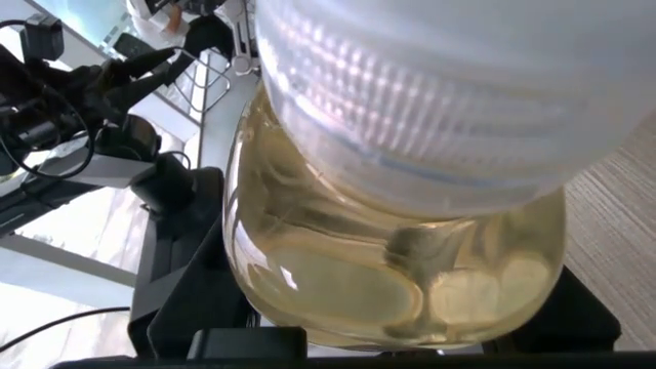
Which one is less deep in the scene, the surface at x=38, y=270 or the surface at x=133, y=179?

surface at x=133, y=179

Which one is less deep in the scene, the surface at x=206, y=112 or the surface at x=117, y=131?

surface at x=117, y=131

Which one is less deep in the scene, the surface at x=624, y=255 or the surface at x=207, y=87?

surface at x=624, y=255

